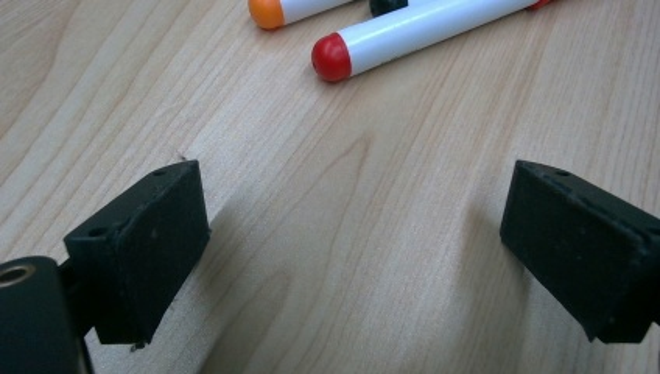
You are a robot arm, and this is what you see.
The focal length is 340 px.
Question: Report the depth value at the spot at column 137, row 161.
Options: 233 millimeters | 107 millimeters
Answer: 107 millimeters

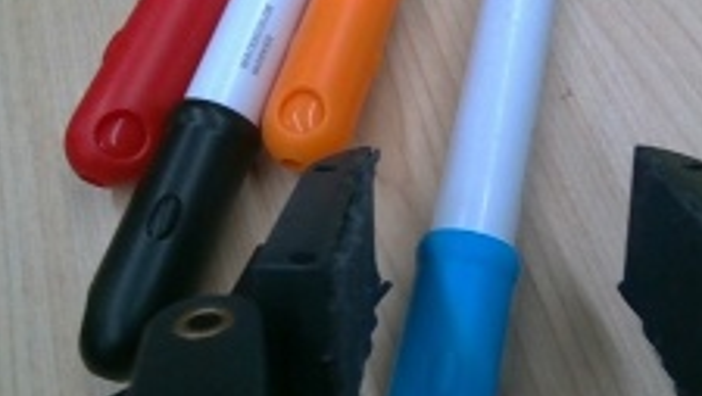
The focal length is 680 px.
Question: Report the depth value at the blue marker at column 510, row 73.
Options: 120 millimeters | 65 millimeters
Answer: 120 millimeters

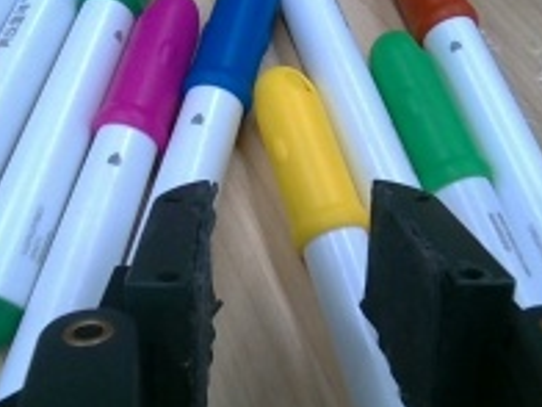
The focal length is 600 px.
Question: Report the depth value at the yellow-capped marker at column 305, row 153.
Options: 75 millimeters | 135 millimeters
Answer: 135 millimeters

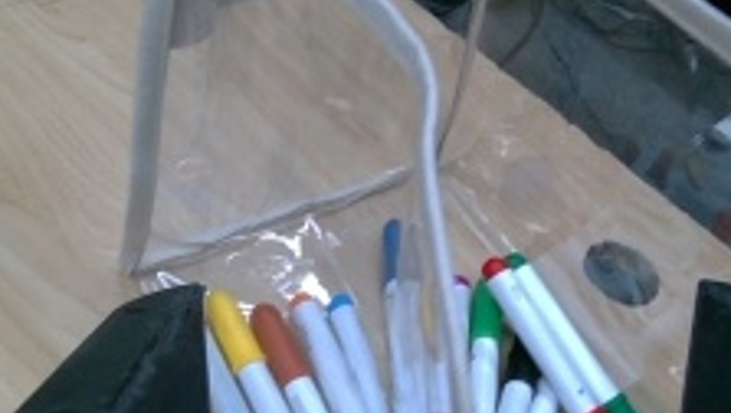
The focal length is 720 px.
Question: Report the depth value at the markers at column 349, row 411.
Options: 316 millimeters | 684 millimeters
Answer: 316 millimeters

